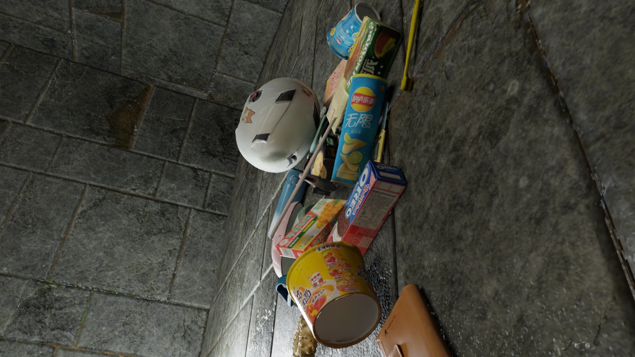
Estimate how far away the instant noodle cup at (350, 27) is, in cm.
106.8
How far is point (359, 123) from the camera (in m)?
0.839
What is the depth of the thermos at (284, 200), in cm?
131.4
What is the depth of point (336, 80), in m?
1.191
